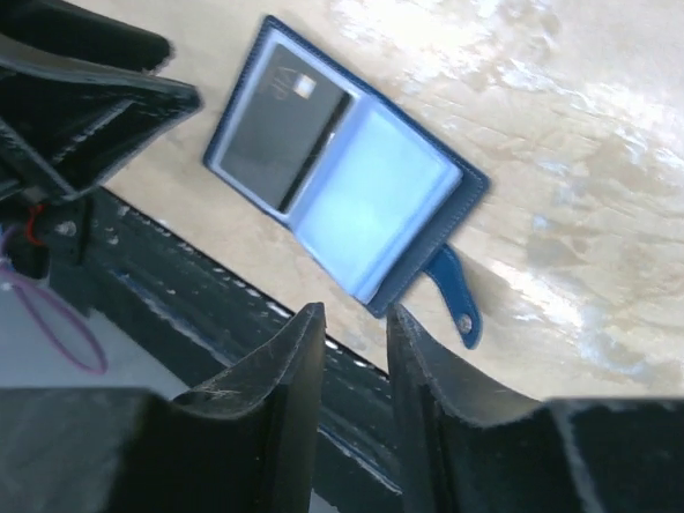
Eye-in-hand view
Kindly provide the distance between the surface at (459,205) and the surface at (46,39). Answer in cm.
21.4 cm

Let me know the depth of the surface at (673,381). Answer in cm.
20.2 cm

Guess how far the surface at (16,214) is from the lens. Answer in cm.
41.7 cm

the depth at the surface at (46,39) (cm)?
21.8 cm

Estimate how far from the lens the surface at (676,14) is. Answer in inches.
7.0 in

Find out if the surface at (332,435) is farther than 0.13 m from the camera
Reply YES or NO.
YES

